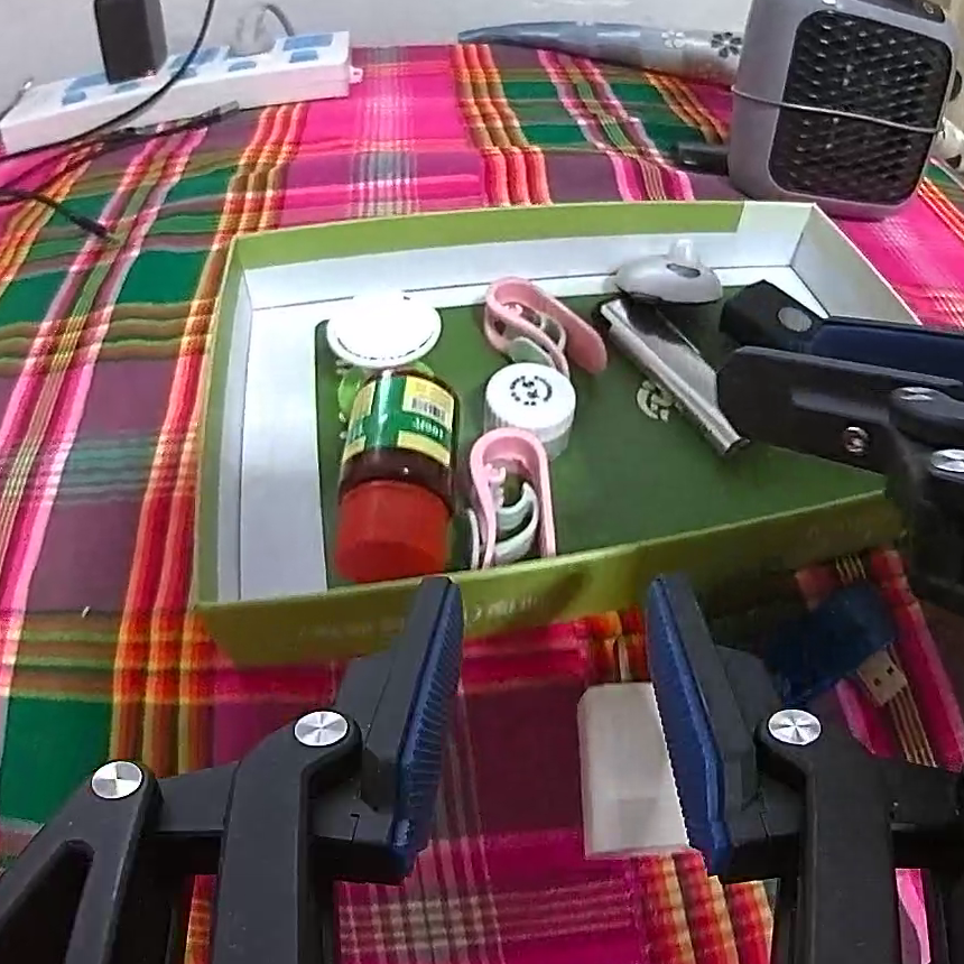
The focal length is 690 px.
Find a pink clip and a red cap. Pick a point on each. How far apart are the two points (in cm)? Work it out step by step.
Pink clip: pixel (516, 316), depth ≈ 22.7 cm
Red cap: pixel (391, 524), depth ≈ 15.7 cm
Gap in the image plane ≈ 6.4 cm
Depth gap = 22.7 − 15.7 = 7.0 cm
Total distance = √(gap in the image plane² + depth gap²) = √(6.4² + 7.0²) = 9.5 cm
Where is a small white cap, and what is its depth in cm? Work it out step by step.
Location: (528, 397)
Edge pixels: (487, 384), (573, 423)
Size in the image = √((573 − 487)² + (423 − 384)²) = 94 px
Actual size ≈ 2.8 cm
Distance from the camera = focal length × actual size ÷ size in the image = 690 × 2.8 ÷ 94 = 20.6 cm
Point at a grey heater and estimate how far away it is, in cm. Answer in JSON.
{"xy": [845, 73], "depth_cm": 27.6}
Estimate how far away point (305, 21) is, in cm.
52.3
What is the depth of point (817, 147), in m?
0.301
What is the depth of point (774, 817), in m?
0.066
